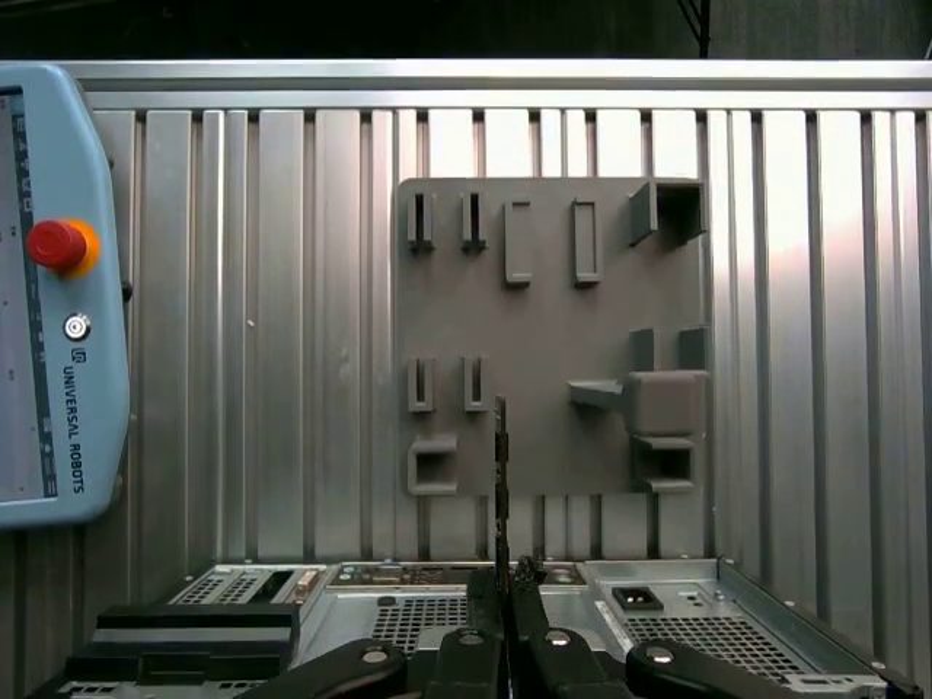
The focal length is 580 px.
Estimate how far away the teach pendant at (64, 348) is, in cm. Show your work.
Actual span ~ 28.6 cm
Edges: (64, 70), (64, 523)
Apparent span = 523 - 70 = 453 px
Distance from the camera = focal length * actual span / apparent span = 580 * 28.6 / 453 = 36.6 cm
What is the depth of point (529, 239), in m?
0.386
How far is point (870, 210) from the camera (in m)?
0.406
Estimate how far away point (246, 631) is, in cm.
25.6
